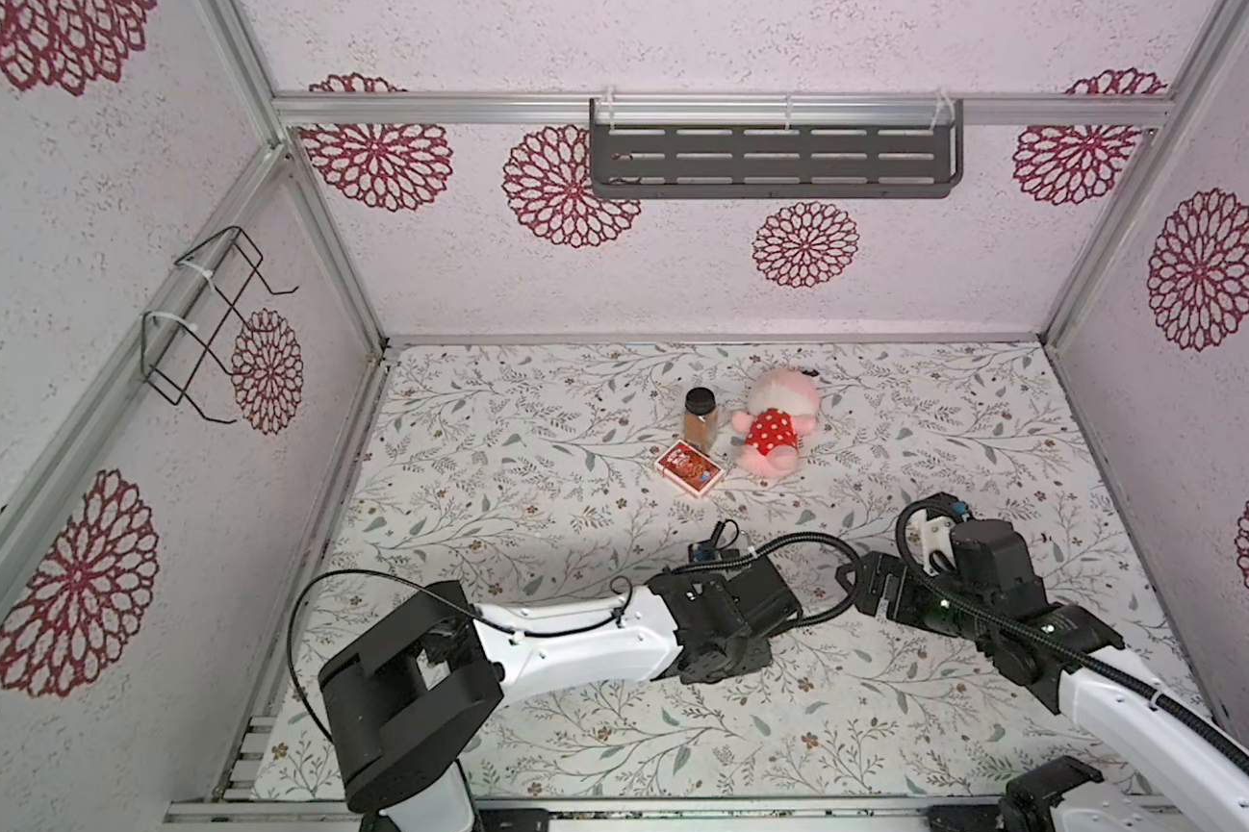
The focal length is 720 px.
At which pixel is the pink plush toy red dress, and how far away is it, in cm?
(783, 405), 106.6 cm
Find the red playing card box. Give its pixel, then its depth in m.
(696, 472), 1.046 m
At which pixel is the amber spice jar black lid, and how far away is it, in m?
(700, 413), 1.026 m
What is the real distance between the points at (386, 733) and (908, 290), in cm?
104.2
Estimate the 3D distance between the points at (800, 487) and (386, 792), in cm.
70.6
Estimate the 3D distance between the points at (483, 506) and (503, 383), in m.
0.24
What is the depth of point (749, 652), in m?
0.76
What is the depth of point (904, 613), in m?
0.74
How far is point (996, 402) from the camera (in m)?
1.15
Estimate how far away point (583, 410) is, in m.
1.14
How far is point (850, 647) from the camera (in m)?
0.90
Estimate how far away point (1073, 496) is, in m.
1.04
